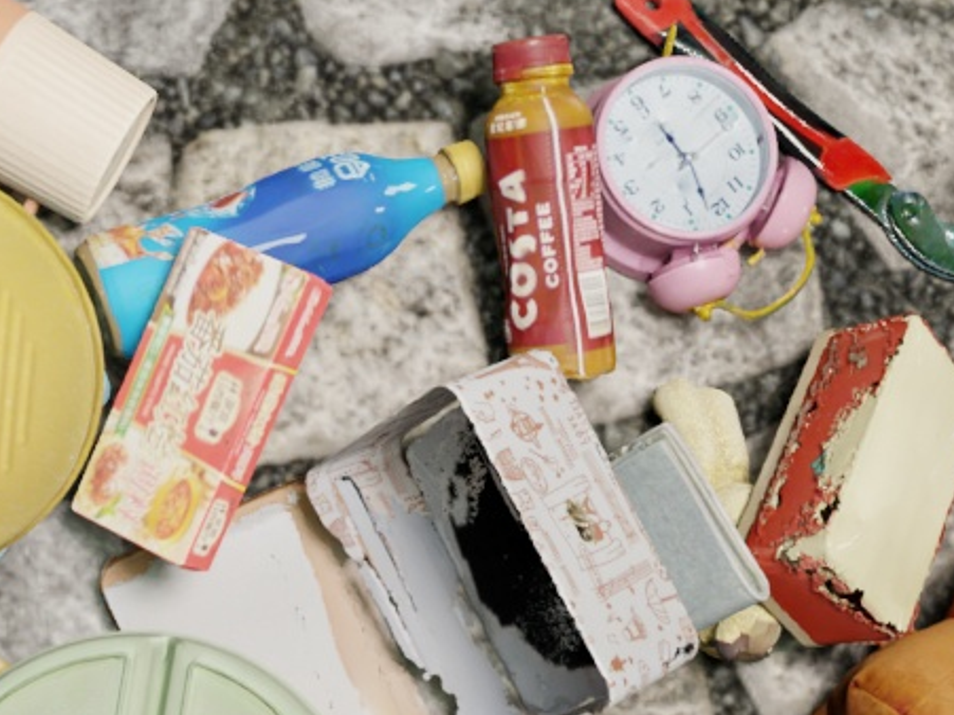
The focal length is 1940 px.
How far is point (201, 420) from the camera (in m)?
0.927
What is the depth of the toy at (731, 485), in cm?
103.5
